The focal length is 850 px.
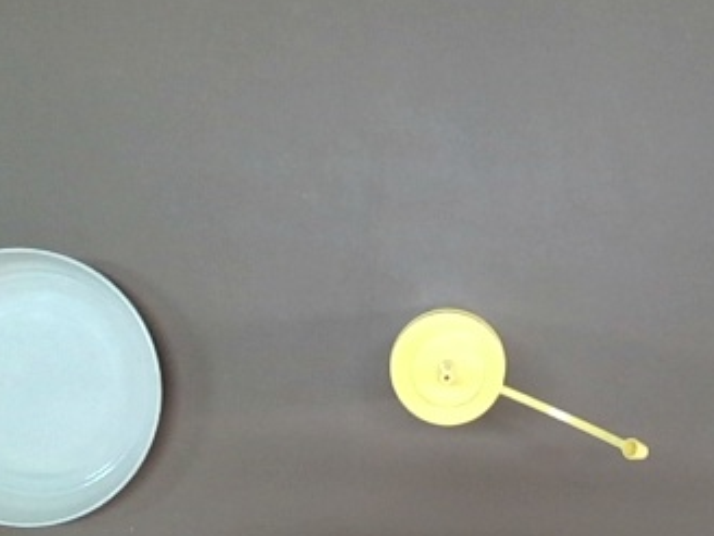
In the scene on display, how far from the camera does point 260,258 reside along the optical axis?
62.4 cm

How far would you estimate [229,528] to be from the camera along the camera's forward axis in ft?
2.039

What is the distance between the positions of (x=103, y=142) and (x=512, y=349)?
0.331 meters

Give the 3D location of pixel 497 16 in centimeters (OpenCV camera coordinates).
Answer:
(10.1, -17.8, 60.9)

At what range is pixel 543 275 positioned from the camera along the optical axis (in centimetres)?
59.9

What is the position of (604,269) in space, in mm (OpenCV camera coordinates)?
(178, 1, 594)

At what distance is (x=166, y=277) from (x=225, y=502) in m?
0.170

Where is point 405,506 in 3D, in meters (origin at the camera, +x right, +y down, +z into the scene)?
(0.036, 0.175, 0.606)

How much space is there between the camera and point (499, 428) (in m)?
0.599

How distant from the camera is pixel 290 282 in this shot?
2.038 feet

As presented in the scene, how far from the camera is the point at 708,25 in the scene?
0.590m

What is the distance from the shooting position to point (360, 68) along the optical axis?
2.035 ft

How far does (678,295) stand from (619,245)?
0.056m

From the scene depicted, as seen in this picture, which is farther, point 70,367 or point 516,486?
point 70,367

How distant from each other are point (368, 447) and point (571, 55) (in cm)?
31.7

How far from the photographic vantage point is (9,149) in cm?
65.0

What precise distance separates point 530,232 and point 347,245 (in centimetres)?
13.2

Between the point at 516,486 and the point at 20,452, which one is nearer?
the point at 516,486

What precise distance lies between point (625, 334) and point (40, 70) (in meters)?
0.463

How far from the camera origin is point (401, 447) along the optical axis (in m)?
0.607
